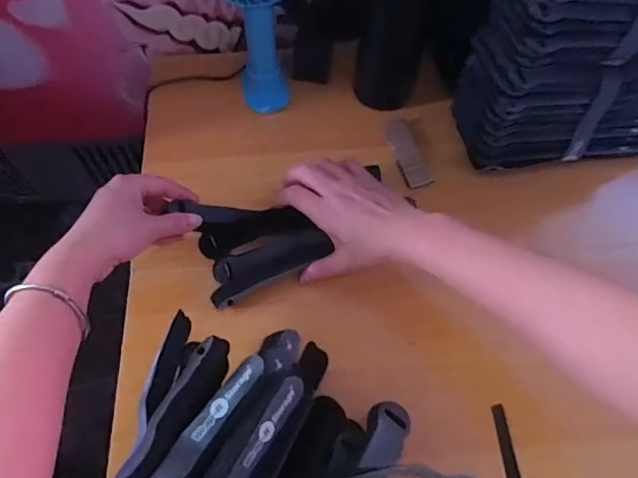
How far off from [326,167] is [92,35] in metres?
0.380

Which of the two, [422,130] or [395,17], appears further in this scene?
[422,130]

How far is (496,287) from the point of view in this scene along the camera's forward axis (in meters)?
0.339

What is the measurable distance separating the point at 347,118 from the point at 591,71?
9.48 inches

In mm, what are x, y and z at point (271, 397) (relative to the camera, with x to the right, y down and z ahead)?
(-34, 108, 324)

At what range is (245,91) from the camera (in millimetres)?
547

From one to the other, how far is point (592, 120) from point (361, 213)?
0.274 m

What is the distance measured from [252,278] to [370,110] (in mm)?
256

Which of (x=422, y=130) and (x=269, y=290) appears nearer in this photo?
(x=269, y=290)

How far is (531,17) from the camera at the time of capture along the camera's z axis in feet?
1.294

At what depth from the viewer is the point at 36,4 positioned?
521mm

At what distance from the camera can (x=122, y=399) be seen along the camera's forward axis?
0.394m

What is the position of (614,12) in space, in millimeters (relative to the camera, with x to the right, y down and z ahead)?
(245, -190, 399)

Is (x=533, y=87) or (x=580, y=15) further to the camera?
(x=533, y=87)

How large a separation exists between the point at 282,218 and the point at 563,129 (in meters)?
0.300

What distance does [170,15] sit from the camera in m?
0.559

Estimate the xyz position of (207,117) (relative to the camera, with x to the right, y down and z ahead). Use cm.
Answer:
(-13.0, -14.1, 52.5)

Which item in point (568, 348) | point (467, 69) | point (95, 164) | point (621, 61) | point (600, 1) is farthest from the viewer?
point (95, 164)

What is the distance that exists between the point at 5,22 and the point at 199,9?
24.1cm

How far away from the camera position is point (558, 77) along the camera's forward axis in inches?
17.24

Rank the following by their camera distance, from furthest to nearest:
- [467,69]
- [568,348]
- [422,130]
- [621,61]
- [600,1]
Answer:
[422,130]
[467,69]
[621,61]
[600,1]
[568,348]

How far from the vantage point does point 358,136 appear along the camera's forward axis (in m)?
0.530

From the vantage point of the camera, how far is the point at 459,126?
0.538 metres
